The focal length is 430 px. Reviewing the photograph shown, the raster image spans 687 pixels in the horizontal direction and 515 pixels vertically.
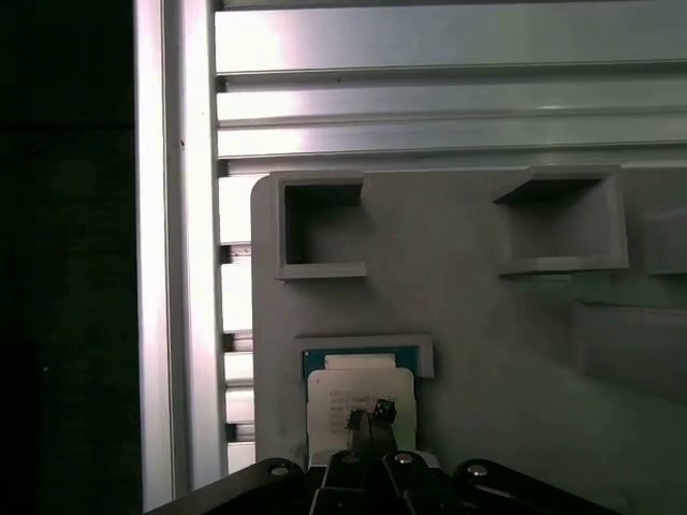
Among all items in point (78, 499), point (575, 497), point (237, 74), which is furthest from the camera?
point (78, 499)

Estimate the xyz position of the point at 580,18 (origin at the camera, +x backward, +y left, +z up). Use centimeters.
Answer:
(-20.2, -11.4, 11.8)

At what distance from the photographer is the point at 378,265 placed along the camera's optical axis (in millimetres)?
188

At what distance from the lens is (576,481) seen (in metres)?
0.184

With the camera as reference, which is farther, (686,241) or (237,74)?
(237,74)

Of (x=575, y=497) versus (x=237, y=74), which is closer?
(x=575, y=497)

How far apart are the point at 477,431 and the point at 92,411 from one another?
1.087 m

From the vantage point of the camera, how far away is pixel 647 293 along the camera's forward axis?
18.9 cm

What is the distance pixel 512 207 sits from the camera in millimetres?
189

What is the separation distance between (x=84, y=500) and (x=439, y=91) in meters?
1.217

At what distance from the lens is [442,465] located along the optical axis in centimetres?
18.4

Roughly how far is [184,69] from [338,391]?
162mm

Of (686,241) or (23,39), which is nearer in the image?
(686,241)

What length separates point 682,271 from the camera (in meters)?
0.174

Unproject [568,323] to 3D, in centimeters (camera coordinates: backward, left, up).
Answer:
(-18.7, -10.0, -2.7)

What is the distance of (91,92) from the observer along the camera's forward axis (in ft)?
3.424

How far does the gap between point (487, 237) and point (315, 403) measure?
0.338ft

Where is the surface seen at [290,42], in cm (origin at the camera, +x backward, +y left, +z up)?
(-19.9, 2.4, 10.4)

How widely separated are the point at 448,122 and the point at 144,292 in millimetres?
160

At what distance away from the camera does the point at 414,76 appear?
202 millimetres

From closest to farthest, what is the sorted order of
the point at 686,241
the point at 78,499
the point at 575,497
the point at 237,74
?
the point at 575,497, the point at 686,241, the point at 237,74, the point at 78,499

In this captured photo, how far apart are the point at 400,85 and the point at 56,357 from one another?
1.125 m

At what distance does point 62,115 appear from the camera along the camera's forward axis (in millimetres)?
1043
